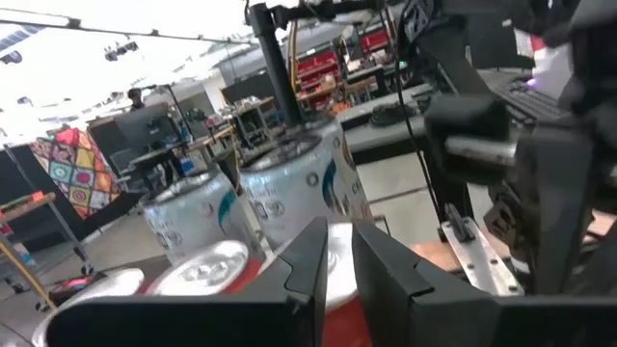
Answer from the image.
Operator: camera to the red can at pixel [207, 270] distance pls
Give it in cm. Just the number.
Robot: 16
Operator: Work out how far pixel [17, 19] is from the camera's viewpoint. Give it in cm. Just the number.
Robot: 244
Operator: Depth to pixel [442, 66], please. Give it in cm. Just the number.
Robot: 40
